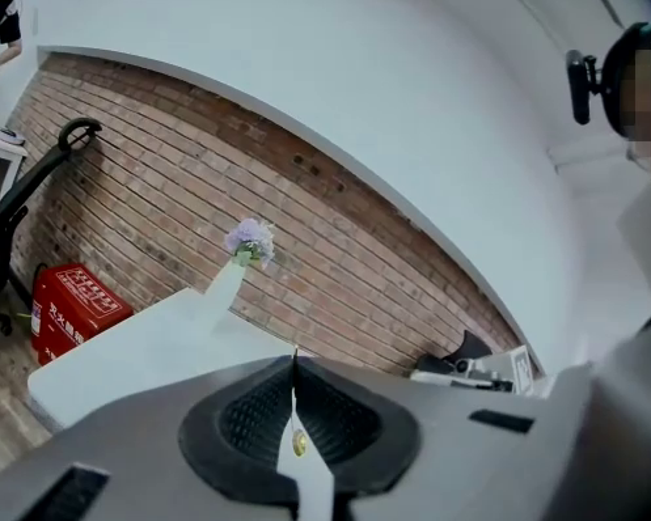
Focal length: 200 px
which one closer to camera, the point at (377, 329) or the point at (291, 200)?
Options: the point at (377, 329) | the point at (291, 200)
the point at (291, 200)
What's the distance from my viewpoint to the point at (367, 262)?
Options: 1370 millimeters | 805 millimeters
805 millimeters
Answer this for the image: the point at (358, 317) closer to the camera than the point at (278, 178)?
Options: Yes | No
No
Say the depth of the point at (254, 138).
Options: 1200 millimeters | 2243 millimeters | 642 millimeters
642 millimeters
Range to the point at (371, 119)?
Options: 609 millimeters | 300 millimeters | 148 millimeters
609 millimeters
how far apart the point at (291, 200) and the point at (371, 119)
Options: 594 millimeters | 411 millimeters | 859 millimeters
411 millimeters
